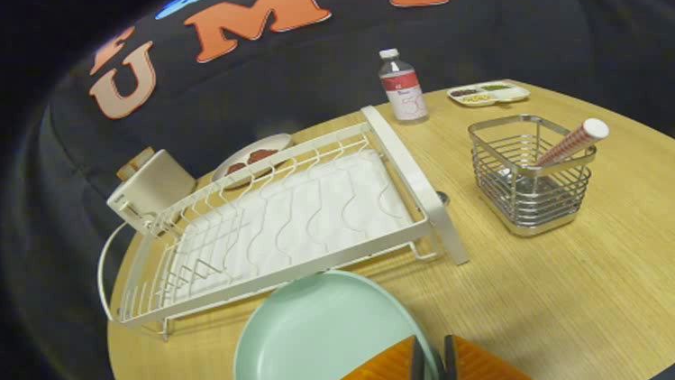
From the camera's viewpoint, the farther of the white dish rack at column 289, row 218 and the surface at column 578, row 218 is the white dish rack at column 289, row 218.
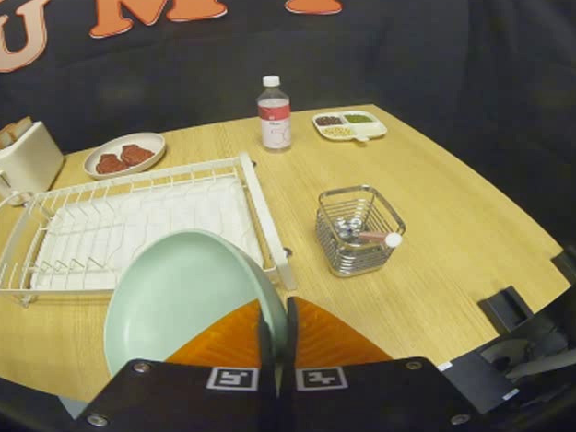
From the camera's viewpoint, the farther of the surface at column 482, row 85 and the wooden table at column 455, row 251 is the surface at column 482, row 85.
